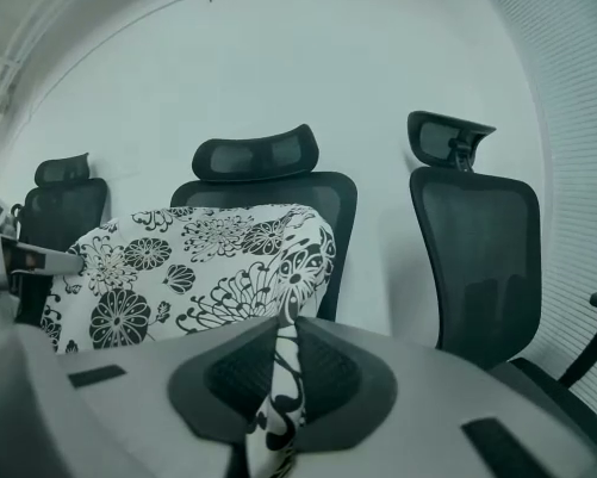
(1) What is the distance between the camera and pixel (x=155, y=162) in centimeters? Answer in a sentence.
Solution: The estimated depth of pixel (x=155, y=162) from the camera is 40.1 centimetres.
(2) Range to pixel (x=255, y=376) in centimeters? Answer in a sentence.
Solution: The photo places pixel (x=255, y=376) at a depth of 7.8 centimetres.
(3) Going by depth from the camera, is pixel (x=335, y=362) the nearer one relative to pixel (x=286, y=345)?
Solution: yep
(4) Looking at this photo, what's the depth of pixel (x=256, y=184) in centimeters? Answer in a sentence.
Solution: The z-distance from the camera to pixel (x=256, y=184) is 31.5 centimetres.
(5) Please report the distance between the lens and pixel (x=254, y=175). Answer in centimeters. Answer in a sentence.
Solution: Looking through the camera, pixel (x=254, y=175) is about 31.3 centimetres away.
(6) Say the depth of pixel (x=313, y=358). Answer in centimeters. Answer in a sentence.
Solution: The distance from the camera to pixel (x=313, y=358) is 8.3 centimetres.
